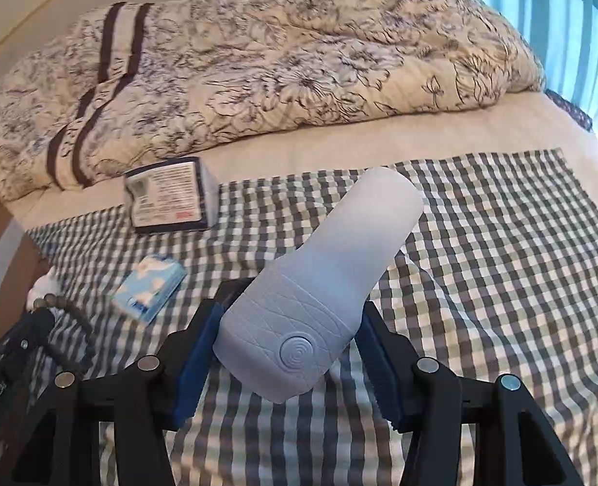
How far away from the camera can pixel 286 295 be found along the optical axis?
0.322 feet

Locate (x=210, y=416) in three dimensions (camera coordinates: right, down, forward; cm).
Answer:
(-6.6, 13.4, 19.4)

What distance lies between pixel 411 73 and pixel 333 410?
16.96 inches

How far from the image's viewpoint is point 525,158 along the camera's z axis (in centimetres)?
29.2

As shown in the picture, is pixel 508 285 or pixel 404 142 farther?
pixel 404 142

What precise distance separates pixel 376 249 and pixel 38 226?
2.048 ft

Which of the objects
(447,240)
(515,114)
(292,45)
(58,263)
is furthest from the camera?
(292,45)

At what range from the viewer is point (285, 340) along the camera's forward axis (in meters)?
0.095

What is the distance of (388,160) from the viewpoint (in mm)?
352

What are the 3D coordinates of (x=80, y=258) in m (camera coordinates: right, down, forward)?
(-0.302, 0.026, 0.334)

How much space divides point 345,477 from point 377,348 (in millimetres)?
138

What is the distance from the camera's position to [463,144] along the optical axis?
0.348 meters

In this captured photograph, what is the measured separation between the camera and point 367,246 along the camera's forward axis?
11.5 centimetres

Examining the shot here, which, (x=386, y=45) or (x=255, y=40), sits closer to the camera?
(x=386, y=45)

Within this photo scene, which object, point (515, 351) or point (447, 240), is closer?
point (515, 351)

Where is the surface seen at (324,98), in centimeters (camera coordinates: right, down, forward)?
(3.7, -20.6, 39.1)

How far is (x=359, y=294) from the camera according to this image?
4.19 inches

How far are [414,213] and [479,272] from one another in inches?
6.32

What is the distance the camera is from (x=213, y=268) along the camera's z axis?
29.0 cm

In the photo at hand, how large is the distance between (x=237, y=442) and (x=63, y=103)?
0.893 metres

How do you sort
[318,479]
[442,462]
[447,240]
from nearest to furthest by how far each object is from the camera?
[442,462] → [318,479] → [447,240]

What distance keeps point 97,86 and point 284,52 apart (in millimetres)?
497

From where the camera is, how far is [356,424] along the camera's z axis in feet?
0.570
